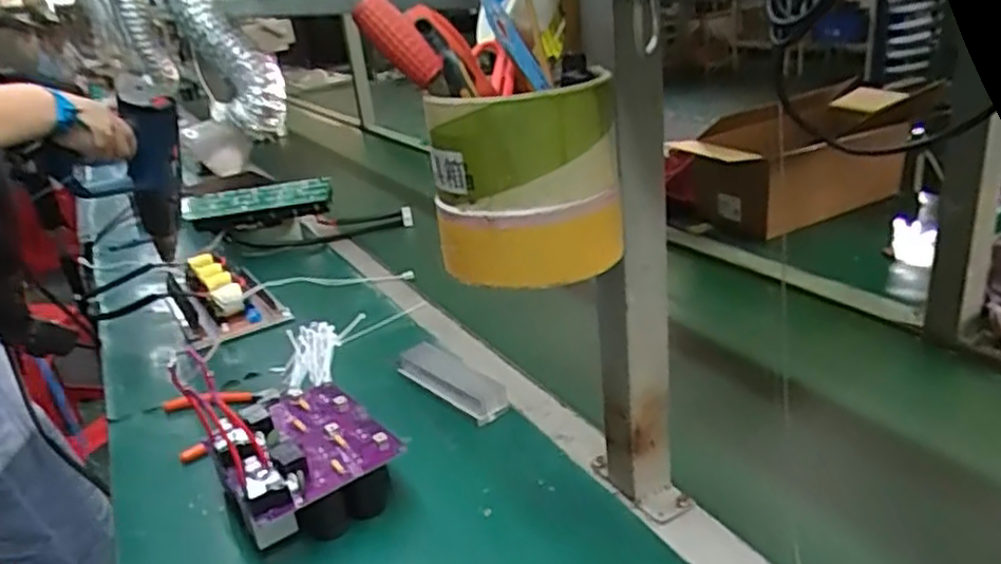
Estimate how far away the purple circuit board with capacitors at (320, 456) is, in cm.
67.4
